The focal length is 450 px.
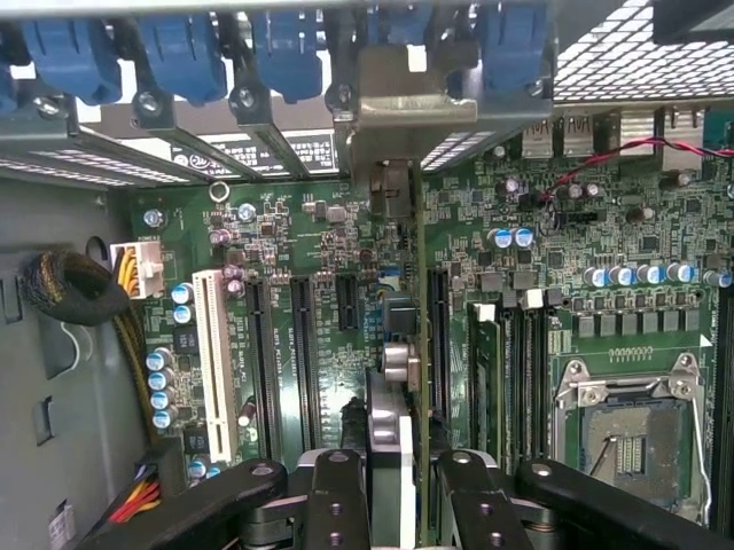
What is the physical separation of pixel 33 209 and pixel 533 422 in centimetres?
22.4

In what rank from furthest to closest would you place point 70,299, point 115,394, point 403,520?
point 115,394
point 70,299
point 403,520

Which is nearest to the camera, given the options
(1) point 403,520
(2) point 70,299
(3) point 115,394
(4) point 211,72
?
(4) point 211,72

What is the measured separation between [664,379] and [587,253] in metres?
0.07

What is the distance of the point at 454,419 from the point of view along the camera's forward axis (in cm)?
21.6

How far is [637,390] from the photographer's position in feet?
0.71

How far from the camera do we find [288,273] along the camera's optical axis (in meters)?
0.21

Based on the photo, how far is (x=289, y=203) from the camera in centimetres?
20.3

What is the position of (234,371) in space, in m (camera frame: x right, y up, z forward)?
(-0.061, -0.043, 0.209)

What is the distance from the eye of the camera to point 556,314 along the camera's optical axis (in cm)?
20.3

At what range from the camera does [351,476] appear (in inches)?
3.76

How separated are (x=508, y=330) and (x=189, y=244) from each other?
152 mm

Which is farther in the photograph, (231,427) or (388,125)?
(231,427)

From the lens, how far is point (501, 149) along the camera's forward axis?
0.628 ft

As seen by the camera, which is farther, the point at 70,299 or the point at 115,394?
the point at 115,394

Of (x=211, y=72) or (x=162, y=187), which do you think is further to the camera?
(x=162, y=187)

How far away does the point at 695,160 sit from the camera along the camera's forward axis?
7.07 inches

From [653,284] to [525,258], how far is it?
64mm

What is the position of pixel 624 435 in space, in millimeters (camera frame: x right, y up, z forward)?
(128, -77, 221)

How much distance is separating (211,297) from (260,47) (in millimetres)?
131

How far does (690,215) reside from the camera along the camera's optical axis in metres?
0.21

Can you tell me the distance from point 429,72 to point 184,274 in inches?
5.98

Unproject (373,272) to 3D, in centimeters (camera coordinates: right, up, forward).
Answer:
(0.3, 0.4, 20.8)
